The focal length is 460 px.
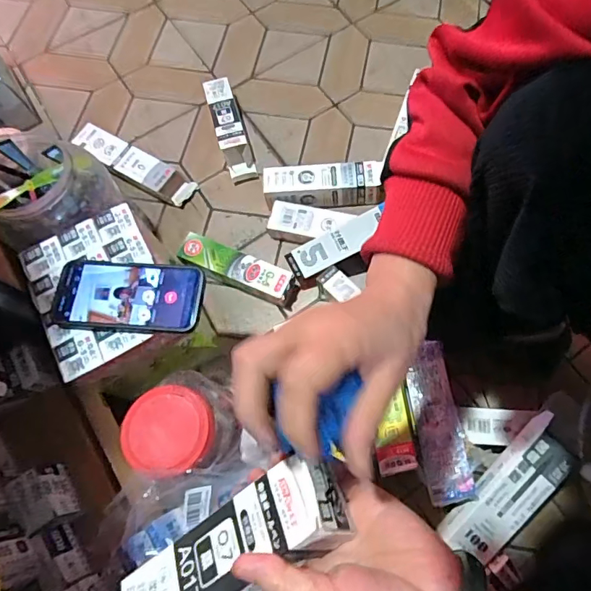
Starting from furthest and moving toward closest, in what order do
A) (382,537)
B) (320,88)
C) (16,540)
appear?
(320,88) > (16,540) > (382,537)

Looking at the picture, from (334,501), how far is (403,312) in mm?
121

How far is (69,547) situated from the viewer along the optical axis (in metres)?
0.50

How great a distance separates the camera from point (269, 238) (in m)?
0.77

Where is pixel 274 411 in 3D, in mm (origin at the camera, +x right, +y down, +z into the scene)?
(-9, 61, 254)

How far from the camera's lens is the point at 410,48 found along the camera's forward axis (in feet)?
2.77

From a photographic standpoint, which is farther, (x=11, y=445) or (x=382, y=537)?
(x=11, y=445)

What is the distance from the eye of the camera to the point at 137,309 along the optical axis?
0.55 metres

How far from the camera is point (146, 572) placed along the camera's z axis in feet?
1.07

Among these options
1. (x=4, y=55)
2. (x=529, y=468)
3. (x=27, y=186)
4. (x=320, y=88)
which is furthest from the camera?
(x=4, y=55)

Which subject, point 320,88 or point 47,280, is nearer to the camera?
point 47,280

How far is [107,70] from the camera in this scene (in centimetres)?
91.5

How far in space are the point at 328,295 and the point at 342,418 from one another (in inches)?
17.60

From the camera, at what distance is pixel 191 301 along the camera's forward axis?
21.39 inches

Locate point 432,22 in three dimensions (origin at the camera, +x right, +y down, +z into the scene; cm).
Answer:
(28.3, -56.2, 89.7)

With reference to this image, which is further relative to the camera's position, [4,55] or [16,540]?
[4,55]

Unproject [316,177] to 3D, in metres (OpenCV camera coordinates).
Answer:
(0.037, -0.189, 0.728)

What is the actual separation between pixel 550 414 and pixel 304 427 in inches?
17.50

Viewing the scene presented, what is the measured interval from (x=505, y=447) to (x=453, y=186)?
16.52 inches

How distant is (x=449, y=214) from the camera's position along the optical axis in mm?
304

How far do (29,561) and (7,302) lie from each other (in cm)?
24.8

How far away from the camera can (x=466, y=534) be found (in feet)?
1.80
